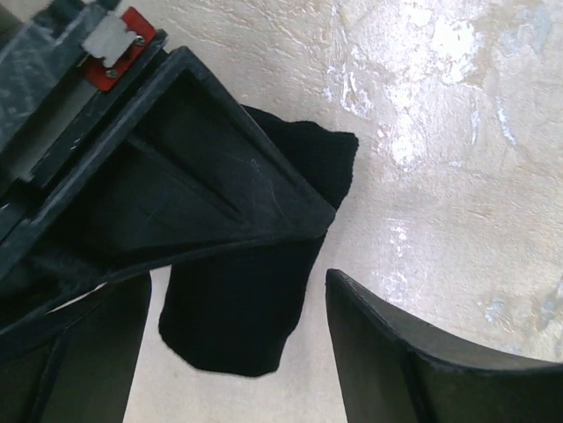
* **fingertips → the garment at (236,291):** 9 millimeters
